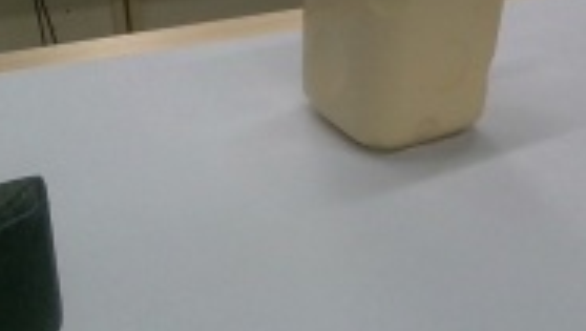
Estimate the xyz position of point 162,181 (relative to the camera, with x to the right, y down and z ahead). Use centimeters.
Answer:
(-6.1, 0.7, 32.3)

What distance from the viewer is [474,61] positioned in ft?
1.102

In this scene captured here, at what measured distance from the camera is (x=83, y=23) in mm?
1509

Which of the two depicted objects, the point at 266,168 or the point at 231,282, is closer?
the point at 231,282

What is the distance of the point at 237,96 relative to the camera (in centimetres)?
40.2

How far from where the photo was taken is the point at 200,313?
0.247 metres

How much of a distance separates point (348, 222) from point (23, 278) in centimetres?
22.1

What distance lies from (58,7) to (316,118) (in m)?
1.239

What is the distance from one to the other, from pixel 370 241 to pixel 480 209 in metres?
0.057

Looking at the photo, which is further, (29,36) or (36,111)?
(29,36)

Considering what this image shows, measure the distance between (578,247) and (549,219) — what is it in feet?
0.069

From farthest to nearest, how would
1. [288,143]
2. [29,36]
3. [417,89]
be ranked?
[29,36] > [288,143] > [417,89]

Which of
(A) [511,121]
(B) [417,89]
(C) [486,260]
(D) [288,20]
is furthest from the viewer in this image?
(D) [288,20]

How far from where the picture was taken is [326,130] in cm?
36.8

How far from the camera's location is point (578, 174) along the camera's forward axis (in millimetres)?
332

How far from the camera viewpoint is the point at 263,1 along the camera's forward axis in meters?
1.724

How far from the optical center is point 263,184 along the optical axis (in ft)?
1.052

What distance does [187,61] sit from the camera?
44.7 centimetres

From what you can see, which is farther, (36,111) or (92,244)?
(36,111)

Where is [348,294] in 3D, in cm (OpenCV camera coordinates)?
(2.1, 4.8, 25.6)

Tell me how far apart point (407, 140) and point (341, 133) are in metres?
0.038

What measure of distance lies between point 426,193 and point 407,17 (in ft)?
0.265

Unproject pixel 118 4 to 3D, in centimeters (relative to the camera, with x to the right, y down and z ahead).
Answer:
(-39.0, -35.9, 153.1)
